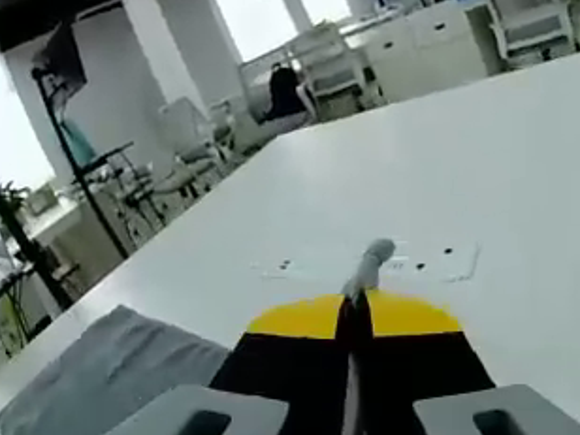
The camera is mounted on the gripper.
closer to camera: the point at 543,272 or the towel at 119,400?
The point at 543,272.
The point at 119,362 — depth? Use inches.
Approximately 19.8 inches.
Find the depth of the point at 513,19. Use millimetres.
Approximately 1908 millimetres.
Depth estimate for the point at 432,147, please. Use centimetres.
Approximately 63.3 centimetres.
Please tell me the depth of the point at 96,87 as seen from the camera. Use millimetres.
Approximately 4505 millimetres.
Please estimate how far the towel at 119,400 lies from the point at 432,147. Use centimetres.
Approximately 60.7 centimetres.
